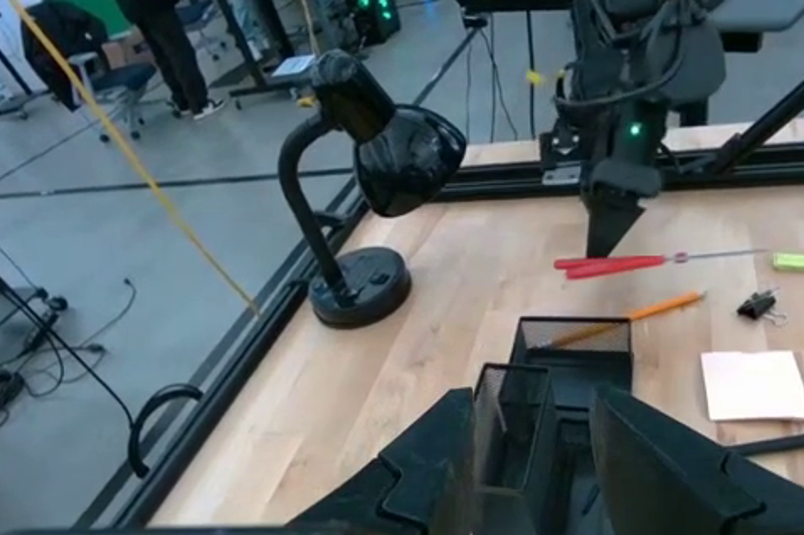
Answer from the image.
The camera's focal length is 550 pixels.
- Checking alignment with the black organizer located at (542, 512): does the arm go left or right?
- Right
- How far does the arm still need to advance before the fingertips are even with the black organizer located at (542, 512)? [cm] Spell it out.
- Twenty-two centimetres
